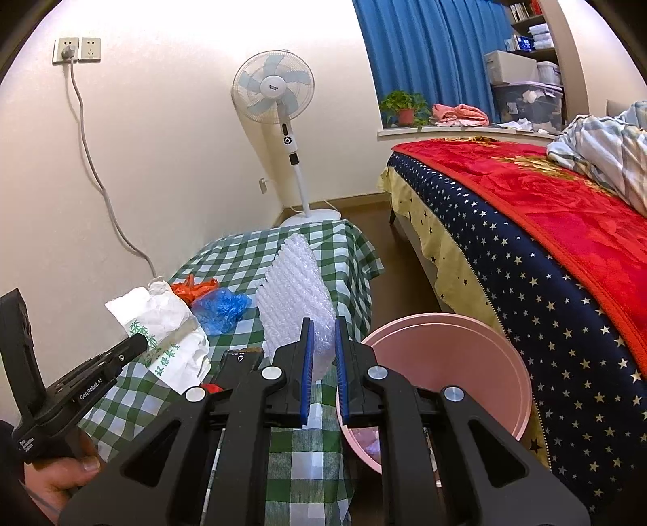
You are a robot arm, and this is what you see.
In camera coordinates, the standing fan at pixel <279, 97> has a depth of 1.058 m.
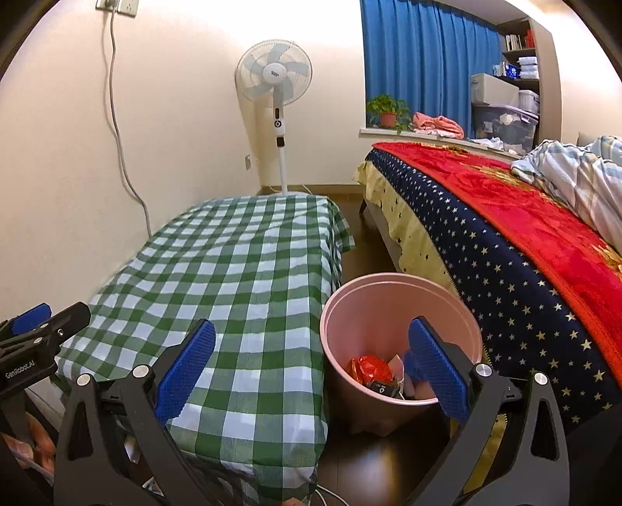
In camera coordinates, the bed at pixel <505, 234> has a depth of 0.261 m.
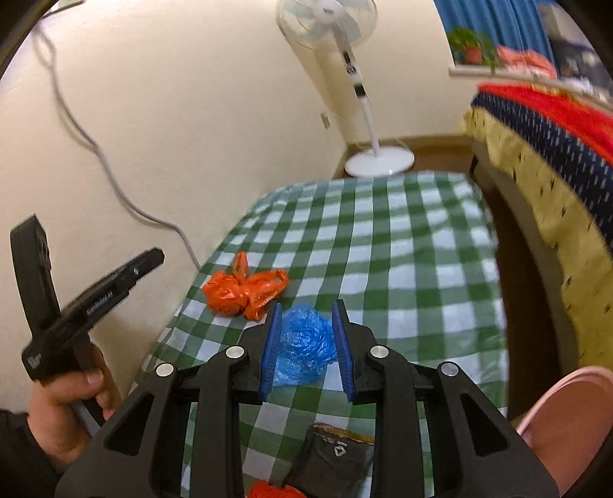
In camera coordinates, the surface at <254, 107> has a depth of 0.575 m.
